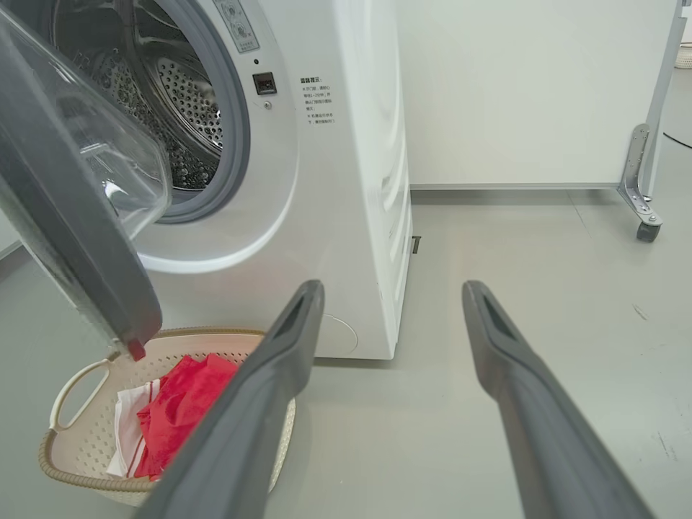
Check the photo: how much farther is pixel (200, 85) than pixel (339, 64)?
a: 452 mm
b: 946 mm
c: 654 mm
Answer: a
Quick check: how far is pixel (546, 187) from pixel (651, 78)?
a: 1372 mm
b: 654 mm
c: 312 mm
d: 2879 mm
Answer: c
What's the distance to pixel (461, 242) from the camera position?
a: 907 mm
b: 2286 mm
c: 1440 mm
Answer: a
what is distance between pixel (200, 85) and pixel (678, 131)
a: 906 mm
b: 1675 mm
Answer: b
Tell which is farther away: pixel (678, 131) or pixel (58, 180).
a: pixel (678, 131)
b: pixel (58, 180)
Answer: a
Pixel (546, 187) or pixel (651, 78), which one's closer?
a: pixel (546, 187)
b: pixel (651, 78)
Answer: b
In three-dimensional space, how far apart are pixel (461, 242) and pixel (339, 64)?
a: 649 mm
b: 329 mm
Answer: a
